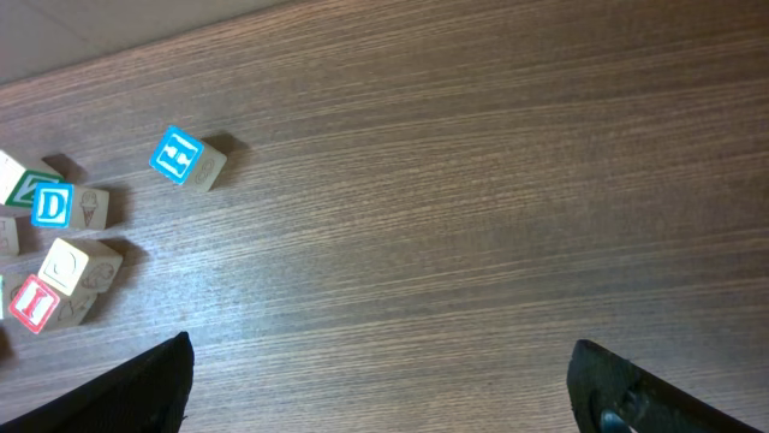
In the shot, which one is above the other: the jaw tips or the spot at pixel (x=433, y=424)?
The jaw tips.
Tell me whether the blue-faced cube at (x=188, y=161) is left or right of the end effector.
Left.
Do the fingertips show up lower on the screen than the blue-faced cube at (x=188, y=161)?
Yes.
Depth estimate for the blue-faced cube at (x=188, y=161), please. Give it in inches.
9.8 inches.
